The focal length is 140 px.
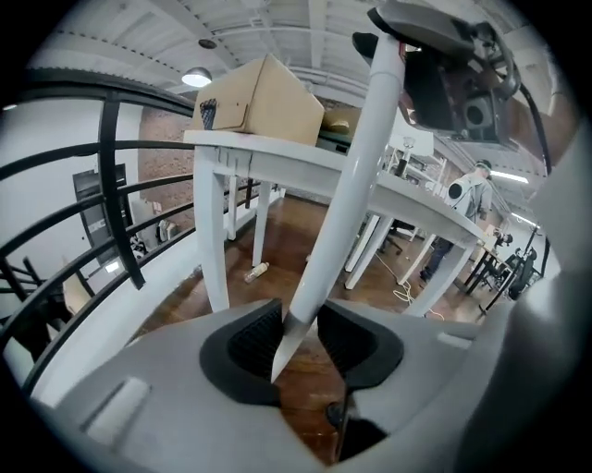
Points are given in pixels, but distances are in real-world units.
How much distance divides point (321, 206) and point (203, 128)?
3.074m

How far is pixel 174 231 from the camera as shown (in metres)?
3.615

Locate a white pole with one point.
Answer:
[347,195]

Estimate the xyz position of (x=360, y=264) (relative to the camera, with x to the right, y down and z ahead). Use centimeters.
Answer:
(44.3, 22.9, 90.8)

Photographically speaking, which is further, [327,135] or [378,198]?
[327,135]

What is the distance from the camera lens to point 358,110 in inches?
11.67

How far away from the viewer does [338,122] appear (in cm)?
34.6

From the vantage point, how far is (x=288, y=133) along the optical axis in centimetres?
23.7

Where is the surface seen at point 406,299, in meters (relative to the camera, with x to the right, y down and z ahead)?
(1.000, 0.620, 1.002)

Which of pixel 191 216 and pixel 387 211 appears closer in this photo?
pixel 387 211

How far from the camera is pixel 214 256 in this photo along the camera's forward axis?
0.336 meters

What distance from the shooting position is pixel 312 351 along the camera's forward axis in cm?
55.8

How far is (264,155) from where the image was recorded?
0.228 m

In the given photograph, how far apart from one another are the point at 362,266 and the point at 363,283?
12.77 inches

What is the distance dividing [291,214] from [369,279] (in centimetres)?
146.6

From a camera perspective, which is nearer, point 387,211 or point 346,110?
point 387,211

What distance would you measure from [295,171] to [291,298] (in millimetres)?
795

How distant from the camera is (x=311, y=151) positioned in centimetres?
19.1
